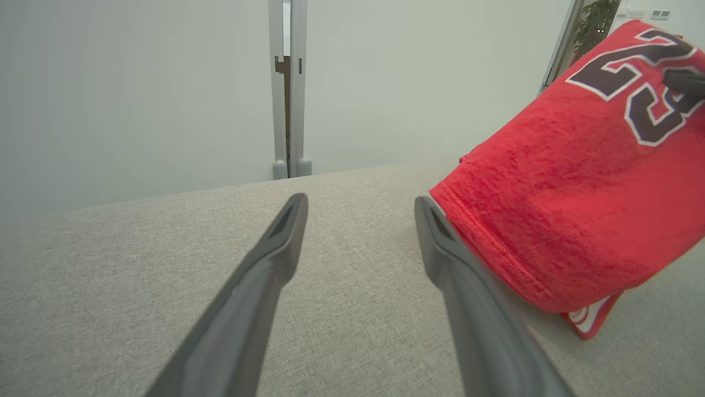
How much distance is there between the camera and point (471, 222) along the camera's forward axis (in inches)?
9.10

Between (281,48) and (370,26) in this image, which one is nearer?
(281,48)

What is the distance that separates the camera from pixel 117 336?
0.161 meters

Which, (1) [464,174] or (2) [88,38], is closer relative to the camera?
(1) [464,174]

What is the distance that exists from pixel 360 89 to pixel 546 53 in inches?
32.88

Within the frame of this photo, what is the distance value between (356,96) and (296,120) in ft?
0.617

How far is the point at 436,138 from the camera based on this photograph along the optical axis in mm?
985

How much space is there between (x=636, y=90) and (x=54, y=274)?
0.452m

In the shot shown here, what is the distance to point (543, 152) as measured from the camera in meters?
0.201

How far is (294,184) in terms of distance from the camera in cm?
36.7

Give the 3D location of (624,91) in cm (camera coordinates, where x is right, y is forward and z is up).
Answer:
(19.5, 18.2, 7.0)

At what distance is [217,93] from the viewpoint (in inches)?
23.91

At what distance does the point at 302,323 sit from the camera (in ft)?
0.601

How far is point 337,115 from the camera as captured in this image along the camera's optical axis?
76.9cm

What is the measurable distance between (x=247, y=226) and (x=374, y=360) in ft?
0.568

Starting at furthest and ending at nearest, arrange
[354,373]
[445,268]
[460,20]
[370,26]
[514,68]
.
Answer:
[514,68]
[460,20]
[370,26]
[354,373]
[445,268]

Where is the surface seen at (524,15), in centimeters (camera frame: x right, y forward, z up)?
(59.4, 89.4, 60.2)

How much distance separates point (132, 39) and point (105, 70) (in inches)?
3.12

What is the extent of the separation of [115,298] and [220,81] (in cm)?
54.1

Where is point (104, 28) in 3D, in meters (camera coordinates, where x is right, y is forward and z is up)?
(-0.455, 0.468, 0.298)

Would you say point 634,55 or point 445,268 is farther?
point 634,55

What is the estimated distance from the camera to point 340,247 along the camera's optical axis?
25.4 cm

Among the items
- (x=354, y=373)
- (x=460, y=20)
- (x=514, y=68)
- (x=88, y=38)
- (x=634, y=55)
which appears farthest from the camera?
(x=514, y=68)
